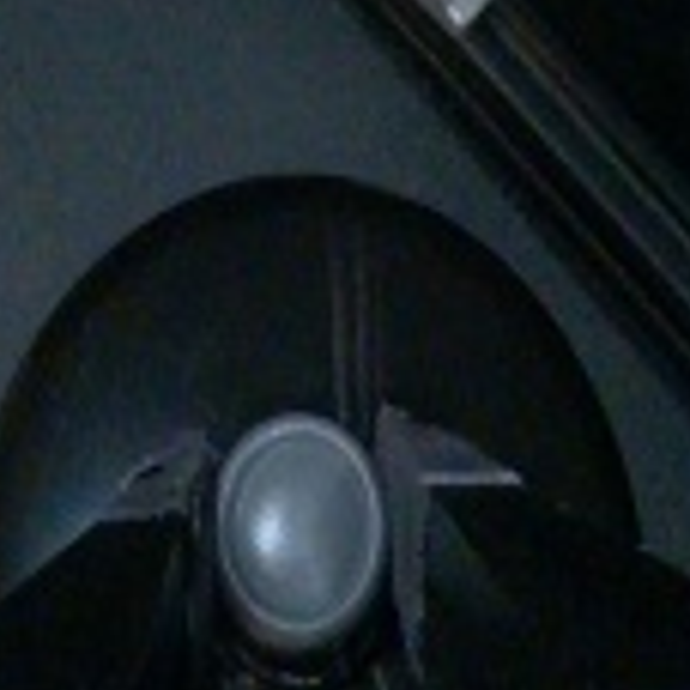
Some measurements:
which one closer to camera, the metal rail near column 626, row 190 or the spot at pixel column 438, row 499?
the spot at pixel column 438, row 499
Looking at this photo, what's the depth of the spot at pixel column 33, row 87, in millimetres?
236mm
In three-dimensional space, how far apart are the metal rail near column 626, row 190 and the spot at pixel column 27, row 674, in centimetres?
17.8cm
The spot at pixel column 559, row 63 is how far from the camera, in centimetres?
22.7cm
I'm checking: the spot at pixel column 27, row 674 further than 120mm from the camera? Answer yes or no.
no
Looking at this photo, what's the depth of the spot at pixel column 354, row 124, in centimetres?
24.1cm
